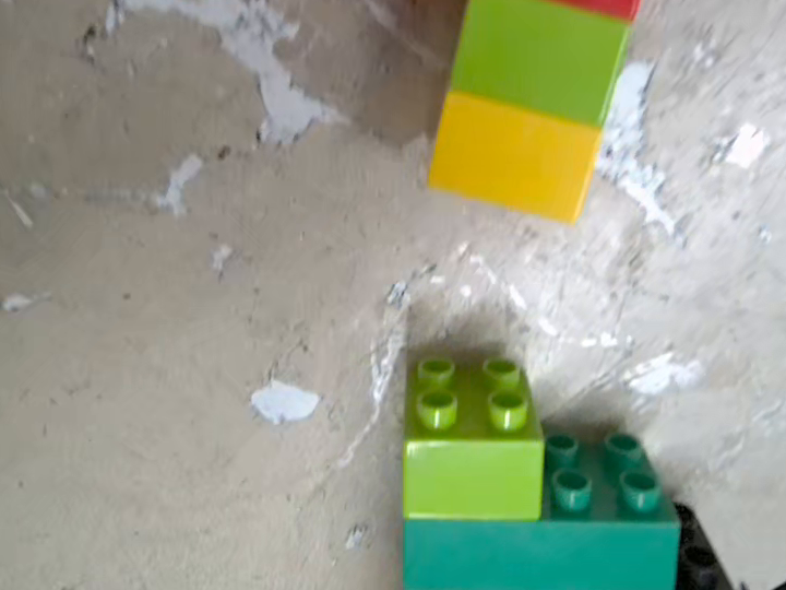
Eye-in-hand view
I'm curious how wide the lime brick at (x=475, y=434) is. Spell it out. three centimetres
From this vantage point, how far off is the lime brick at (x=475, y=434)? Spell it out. seventeen centimetres
